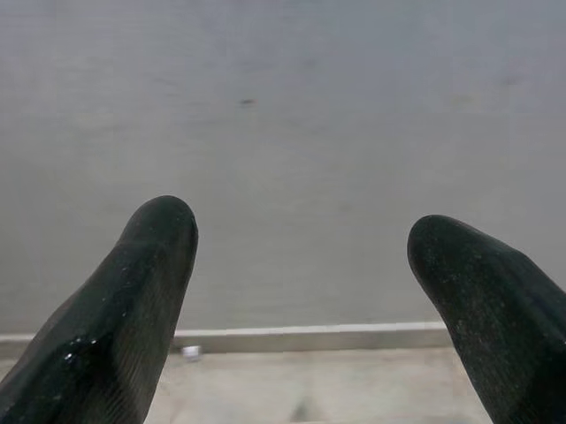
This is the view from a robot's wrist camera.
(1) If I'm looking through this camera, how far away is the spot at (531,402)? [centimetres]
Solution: 6.1 centimetres.
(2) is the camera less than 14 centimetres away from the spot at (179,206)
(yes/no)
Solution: Yes.
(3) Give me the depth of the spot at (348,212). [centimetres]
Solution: 75.6 centimetres.
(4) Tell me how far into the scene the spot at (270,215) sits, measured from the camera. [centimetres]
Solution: 75.3 centimetres.
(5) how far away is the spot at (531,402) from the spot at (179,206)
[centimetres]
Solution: 8.6 centimetres.
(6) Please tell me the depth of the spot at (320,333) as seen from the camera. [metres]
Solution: 0.910 metres.
